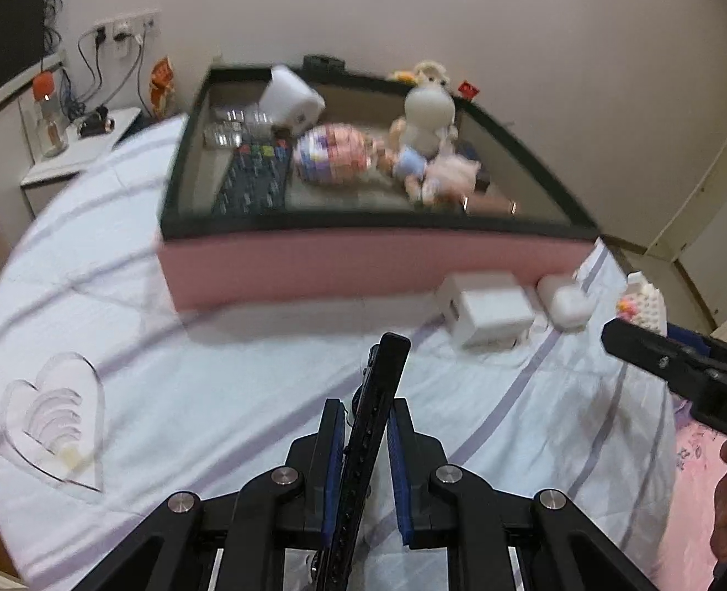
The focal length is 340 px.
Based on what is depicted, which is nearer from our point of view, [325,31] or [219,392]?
[219,392]

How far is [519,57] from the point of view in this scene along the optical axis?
968 millimetres

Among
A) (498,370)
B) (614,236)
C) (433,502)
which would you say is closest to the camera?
(433,502)

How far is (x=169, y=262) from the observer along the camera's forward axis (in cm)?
12.7

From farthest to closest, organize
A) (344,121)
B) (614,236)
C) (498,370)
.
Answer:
(614,236)
(344,121)
(498,370)

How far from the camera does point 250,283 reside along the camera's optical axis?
152 millimetres

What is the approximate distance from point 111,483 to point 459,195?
0.261 m

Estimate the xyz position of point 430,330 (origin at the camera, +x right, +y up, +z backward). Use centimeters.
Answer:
(3.6, -1.9, -18.3)

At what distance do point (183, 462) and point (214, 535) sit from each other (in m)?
0.065

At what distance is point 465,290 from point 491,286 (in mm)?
20

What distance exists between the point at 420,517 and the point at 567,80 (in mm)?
1642

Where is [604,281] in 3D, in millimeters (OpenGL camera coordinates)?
(234, 18, -271)

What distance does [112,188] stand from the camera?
19.1 cm

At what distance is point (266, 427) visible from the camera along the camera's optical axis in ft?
0.420

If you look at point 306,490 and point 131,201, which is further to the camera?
point 131,201

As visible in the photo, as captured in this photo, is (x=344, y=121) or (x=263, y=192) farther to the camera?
(x=344, y=121)

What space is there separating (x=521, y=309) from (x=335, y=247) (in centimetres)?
11.5

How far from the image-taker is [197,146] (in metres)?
0.207

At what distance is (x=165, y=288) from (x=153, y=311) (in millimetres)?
15

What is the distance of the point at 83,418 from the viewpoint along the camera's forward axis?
103mm

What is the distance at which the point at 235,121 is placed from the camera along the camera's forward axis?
24.7 centimetres

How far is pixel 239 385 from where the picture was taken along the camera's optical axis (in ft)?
0.446

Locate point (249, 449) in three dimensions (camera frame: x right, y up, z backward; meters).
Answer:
(-0.046, -0.060, -0.120)
